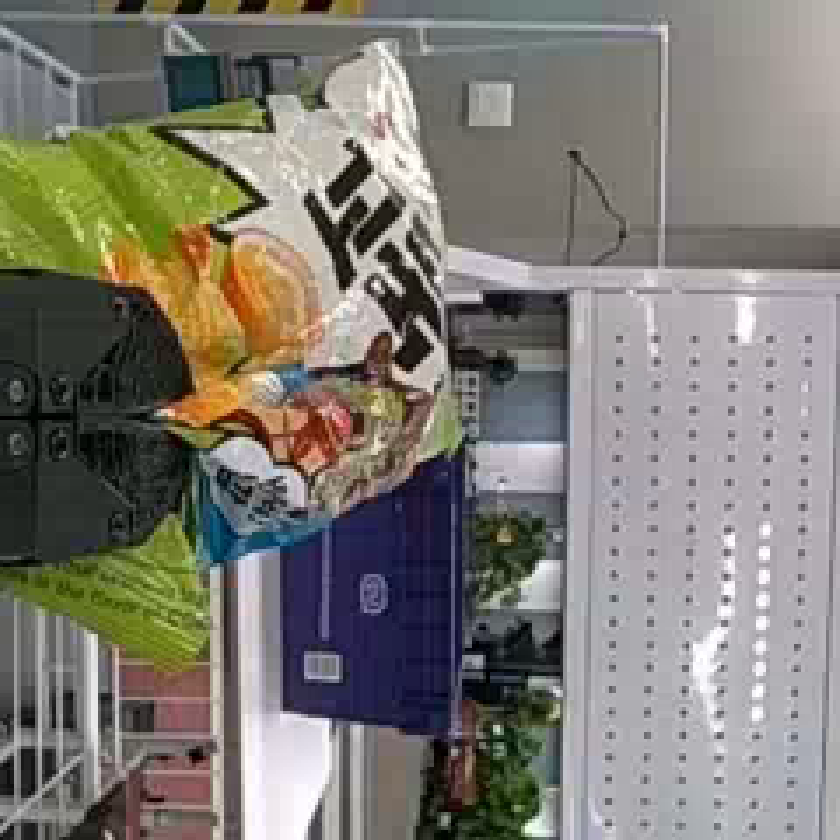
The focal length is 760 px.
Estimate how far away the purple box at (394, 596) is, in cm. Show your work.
Actual span ≈ 32.8 cm
Endpoints: (285, 596), (460, 596)
Span in the image = 460 − 285 = 175 px
Depth = focal length × actual span / span in the image = 760 × 32.8 / 175 = 142.4 cm
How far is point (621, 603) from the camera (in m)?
0.510
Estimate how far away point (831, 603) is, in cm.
50.5
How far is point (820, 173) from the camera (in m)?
2.035
